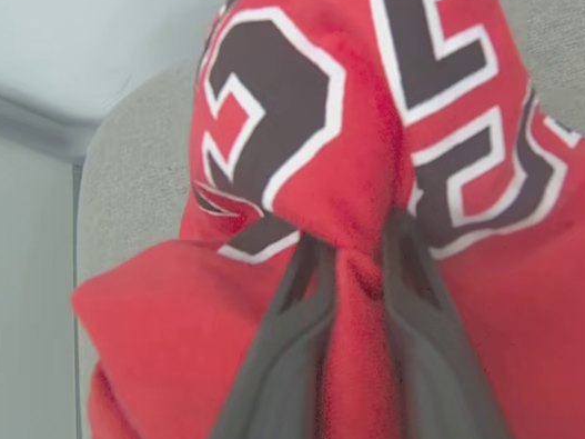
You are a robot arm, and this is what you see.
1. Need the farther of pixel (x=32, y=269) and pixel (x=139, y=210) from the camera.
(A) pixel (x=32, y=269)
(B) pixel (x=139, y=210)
A
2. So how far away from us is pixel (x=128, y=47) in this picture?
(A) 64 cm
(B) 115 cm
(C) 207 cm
A
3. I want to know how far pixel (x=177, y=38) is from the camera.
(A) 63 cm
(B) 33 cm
A
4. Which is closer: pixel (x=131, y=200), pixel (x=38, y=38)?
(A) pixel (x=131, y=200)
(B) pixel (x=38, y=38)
A
